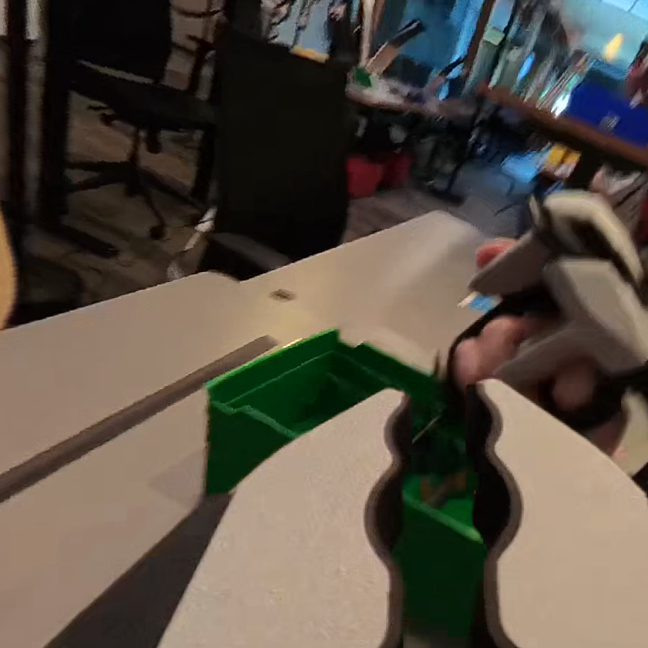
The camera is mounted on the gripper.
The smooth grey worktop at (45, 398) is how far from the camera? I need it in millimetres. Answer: 603 millimetres
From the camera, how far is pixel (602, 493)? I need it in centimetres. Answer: 8.6 centimetres
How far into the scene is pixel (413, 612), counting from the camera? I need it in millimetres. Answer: 452 millimetres
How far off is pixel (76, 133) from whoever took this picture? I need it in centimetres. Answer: 414.8 centimetres
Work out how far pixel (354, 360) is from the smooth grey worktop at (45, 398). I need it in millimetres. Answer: 279 millimetres
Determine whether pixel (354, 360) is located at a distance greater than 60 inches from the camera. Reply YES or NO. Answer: NO
